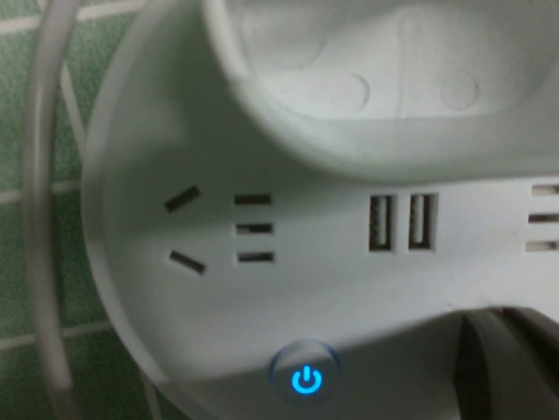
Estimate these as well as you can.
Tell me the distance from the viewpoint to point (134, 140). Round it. 4 inches
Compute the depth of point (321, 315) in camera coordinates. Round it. 4 inches
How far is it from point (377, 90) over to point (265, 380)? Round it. 3 inches
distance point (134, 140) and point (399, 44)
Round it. 2 inches
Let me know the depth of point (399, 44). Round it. 4 inches
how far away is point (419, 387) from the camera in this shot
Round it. 5 inches
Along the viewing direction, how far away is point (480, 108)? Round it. 4 inches
